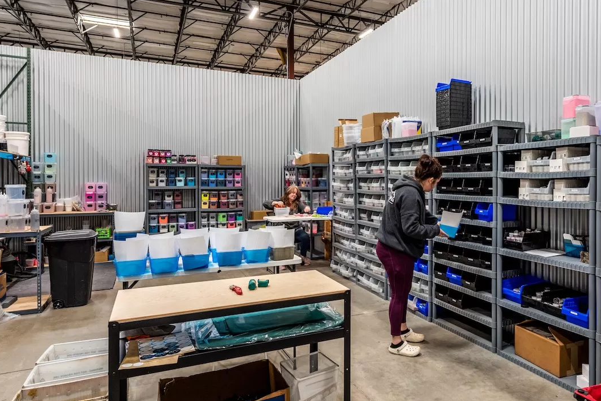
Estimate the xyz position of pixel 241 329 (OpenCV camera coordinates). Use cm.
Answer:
(-28, 68, 249)

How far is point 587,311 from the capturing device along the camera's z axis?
3057 mm

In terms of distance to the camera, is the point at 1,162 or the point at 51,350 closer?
the point at 51,350

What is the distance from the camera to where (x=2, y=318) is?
5.50 meters

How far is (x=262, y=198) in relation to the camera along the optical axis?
10983 mm

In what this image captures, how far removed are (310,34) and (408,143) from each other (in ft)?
30.8

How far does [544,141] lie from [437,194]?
142 cm

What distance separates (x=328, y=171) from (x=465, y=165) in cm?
540

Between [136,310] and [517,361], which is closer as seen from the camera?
[136,310]

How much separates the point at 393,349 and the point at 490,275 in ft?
3.54

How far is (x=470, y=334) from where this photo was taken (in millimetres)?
4112

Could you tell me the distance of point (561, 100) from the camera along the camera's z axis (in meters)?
3.62

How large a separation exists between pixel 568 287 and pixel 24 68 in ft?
32.9

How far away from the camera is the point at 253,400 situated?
2.64m

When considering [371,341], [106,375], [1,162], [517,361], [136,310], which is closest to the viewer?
[136,310]

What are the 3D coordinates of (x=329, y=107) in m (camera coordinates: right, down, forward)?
(0.66, -1.89, 9.05)

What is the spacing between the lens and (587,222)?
3328 millimetres

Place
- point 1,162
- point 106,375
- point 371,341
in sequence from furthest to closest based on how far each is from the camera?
point 1,162 → point 371,341 → point 106,375

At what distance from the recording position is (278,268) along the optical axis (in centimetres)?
531

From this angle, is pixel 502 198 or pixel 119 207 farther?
pixel 119 207

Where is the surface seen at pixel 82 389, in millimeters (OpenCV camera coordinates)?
(-1224, 1094, 2891)

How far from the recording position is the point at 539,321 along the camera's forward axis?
359cm

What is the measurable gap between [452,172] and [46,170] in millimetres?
7842
